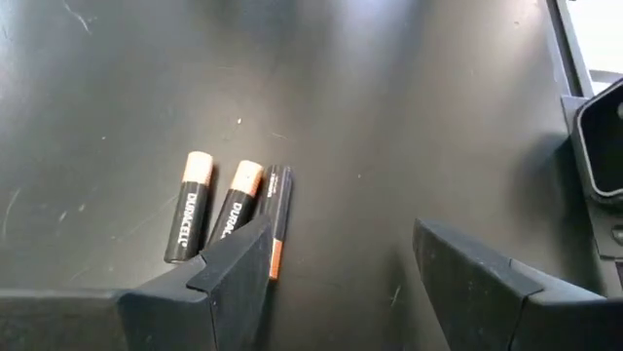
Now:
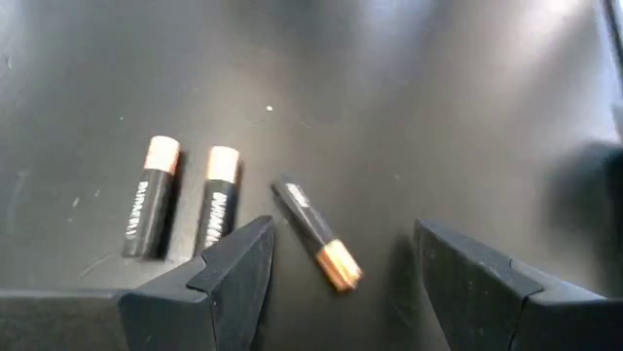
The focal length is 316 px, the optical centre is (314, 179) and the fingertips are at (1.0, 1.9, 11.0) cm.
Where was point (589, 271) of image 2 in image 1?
[551, 256]
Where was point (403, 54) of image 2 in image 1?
[379, 60]
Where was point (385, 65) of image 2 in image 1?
[363, 72]
